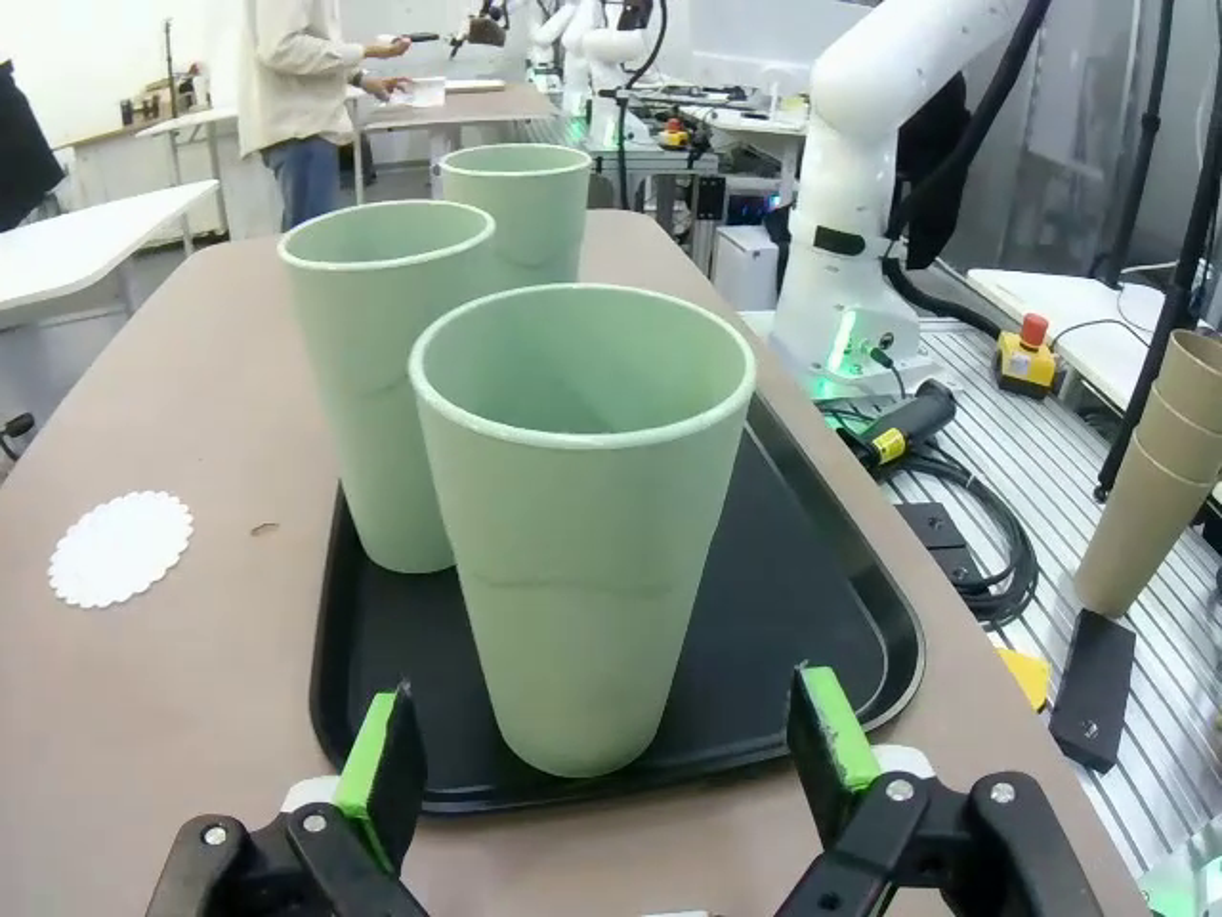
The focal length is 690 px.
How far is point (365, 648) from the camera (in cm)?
28.5
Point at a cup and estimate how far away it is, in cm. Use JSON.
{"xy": [583, 409], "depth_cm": 22.8}
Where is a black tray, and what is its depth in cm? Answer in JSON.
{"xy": [795, 591], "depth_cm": 32.2}
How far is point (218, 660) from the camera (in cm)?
27.4
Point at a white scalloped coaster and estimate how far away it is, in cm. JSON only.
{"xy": [128, 539], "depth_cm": 32.8}
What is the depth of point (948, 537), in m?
0.558
